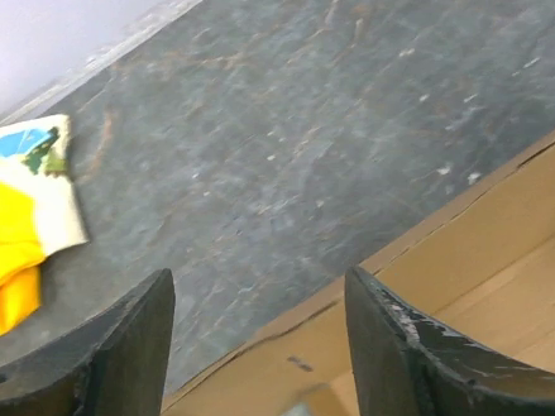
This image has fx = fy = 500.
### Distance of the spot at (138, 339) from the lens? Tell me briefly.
The estimated depth of the spot at (138, 339) from the camera is 10.4 cm.

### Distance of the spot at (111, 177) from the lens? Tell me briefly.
The estimated depth of the spot at (111, 177) from the camera is 52.1 cm.

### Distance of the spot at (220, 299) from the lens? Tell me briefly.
The estimated depth of the spot at (220, 299) from the camera is 44.8 cm.

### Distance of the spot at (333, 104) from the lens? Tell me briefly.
The estimated depth of the spot at (333, 104) from the camera is 48.3 cm.

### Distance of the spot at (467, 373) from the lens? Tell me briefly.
The estimated depth of the spot at (467, 373) from the camera is 7.3 cm.

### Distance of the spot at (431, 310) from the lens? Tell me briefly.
The estimated depth of the spot at (431, 310) from the camera is 37.9 cm.

